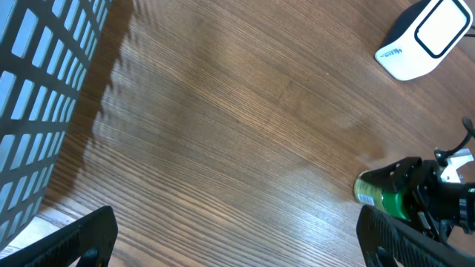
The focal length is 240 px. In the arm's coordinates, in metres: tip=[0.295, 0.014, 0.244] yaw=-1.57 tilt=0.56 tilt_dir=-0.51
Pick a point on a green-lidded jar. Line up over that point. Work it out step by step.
Green-lidded jar: at (372, 196)
Spot straight below the gripper: (183, 161)
Offset right in the picture ≈ 0.287 m
Offset up in the picture ≈ -0.055 m
Picture right, in the arm's axes = (cos(yaw), sin(yaw)) = (cos(-1.57), sin(-1.57)) = (0.001, -1.000)
Picture up, in the arm's axes = (-sin(yaw), cos(yaw)) = (1.000, 0.001)
Move = offset right × picture right + offset up × picture up = 0.287 × (0.001, -1.000) + (-0.055) × (1.000, 0.001) = (-0.055, -0.287) m
Goal = tip + move = (0.295, 0.014) + (-0.055, -0.287) = (0.240, -0.273) m
Length of the move = √((-0.055)² + (-0.287)²) = 0.292 m
Already lined up (within 0.02 m)? 0.292 ≥ 0.02, so no
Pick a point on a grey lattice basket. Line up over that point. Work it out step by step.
Grey lattice basket: at (50, 28)
Spot straight below the gripper: (183, 161)
Offset right in the picture ≈ -0.102 m
Offset up in the picture ≈ 0.104 m
Picture right, in the arm's axes = (cos(yaw), sin(yaw)) = (cos(-1.57), sin(-1.57)) = (0.001, -1.000)
Picture up, in the arm's axes = (-sin(yaw), cos(yaw)) = (1.000, 0.001)
Move = offset right × picture right + offset up × picture up = -0.102 × (0.001, -1.000) + 0.104 × (1.000, 0.001) = (0.104, 0.102) m
Goal = tip + move = (0.295, 0.014) + (0.104, 0.102) = (0.399, 0.116) m
Length of the move = √(0.104² + 0.102²) = 0.146 m
Already lined up (within 0.02 m)? 0.146 ≥ 0.02, so no
